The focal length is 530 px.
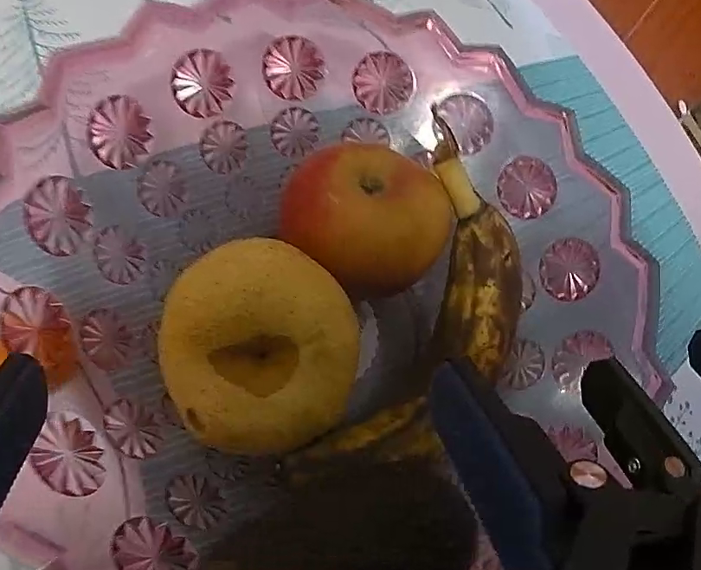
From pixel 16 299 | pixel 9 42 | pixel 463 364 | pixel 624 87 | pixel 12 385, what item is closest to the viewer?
pixel 12 385

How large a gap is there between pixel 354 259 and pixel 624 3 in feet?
5.953

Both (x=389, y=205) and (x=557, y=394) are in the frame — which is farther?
(x=557, y=394)

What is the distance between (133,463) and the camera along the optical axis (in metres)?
0.159

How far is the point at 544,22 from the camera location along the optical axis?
0.383 meters

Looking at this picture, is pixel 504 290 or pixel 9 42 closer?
pixel 504 290

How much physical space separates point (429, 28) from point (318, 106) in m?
0.066

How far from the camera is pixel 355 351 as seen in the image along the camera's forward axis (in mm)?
173

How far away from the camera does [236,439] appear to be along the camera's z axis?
161 millimetres

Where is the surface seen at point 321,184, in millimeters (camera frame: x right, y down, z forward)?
(-10, -36, 191)

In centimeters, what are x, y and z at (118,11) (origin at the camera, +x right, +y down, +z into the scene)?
(-13.1, -15.9, 25.8)

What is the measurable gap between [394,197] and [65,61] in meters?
0.131

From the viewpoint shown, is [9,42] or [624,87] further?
[624,87]

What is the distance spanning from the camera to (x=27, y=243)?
6.02 inches

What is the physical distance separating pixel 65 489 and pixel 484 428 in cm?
11.6

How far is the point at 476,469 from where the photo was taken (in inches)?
3.86

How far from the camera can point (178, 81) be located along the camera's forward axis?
7.79 inches

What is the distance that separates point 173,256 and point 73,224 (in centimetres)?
4.6

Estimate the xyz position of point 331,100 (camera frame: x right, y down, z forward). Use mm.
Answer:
(-7, -84, 235)

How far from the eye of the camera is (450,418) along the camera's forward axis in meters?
0.110

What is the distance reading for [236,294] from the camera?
15.7 cm

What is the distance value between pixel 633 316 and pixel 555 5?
1.060 feet

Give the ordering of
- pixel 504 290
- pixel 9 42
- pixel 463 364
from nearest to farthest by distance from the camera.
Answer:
pixel 463 364
pixel 504 290
pixel 9 42
